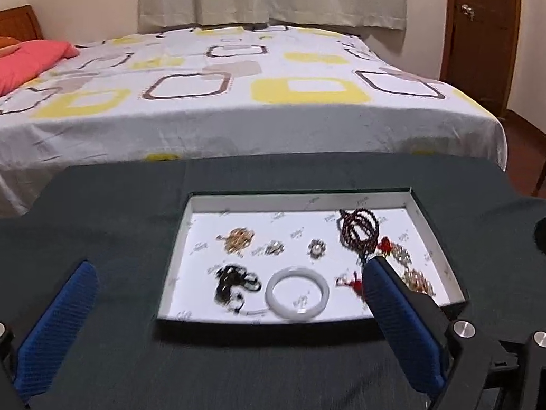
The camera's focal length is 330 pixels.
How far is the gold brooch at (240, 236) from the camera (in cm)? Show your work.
True span ~ 4.4 cm
Edges: (224, 248), (251, 229)
Apparent span = sqrt((251 - 224)**2 + (248 - 229)**2) = 33 px
Distance = focal length * true span / apparent span = 330 * 4.4 / 33 = 44.0 cm
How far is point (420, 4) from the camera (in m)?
1.689
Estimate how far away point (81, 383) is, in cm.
24.1
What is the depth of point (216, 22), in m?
1.792
